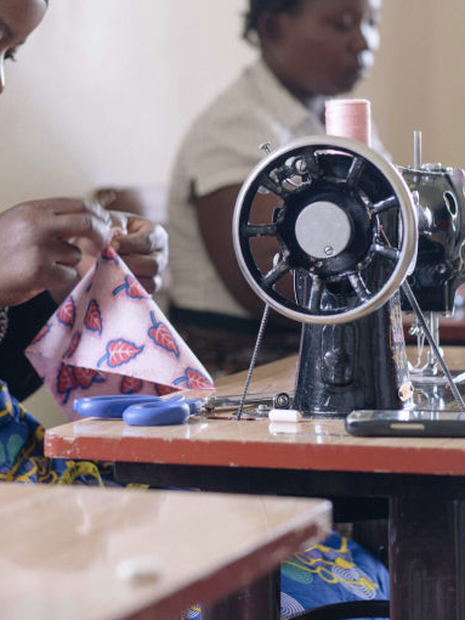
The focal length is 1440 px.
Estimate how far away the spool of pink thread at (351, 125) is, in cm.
169.2
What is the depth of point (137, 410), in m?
1.604
